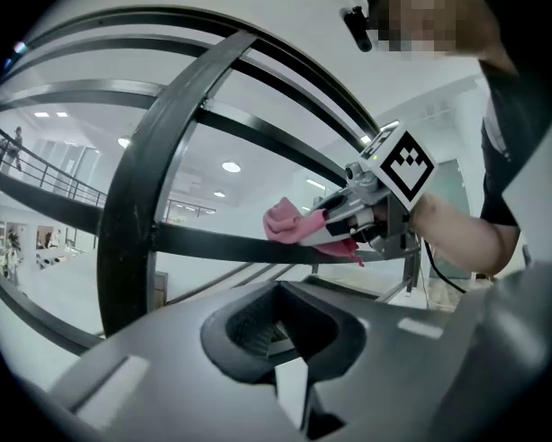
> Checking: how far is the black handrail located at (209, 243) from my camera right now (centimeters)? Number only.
14.0
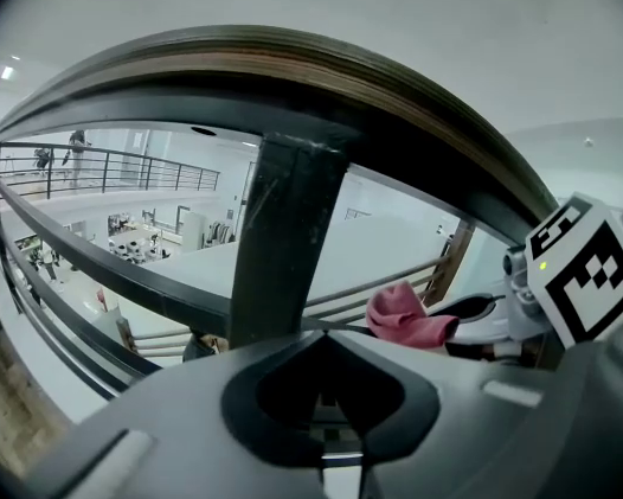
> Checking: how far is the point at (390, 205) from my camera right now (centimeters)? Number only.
364.9
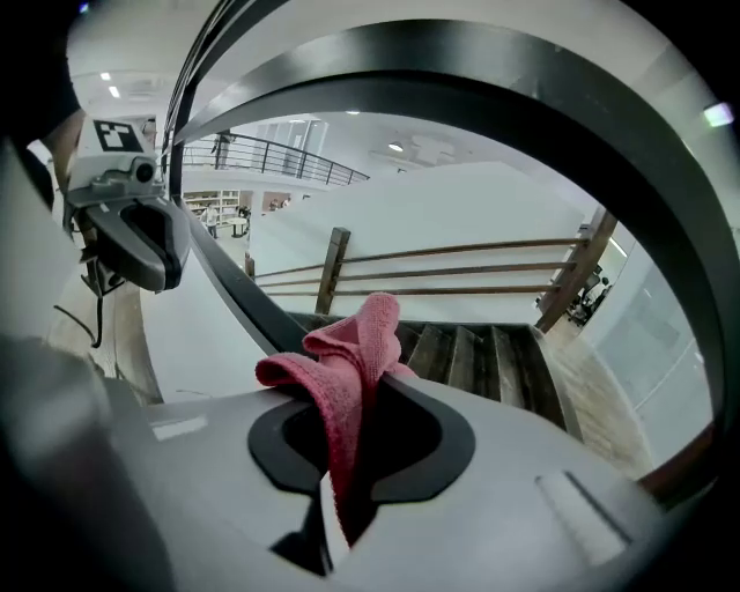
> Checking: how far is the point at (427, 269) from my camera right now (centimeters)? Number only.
135.7
